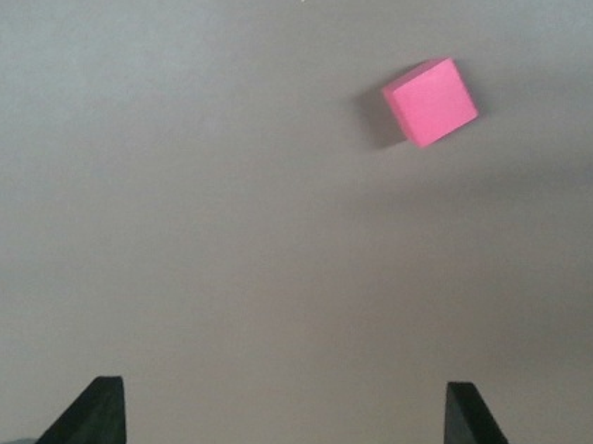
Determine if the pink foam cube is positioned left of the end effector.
no
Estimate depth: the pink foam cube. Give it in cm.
48.9 cm
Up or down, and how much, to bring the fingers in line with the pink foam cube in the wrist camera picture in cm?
12.8 cm up
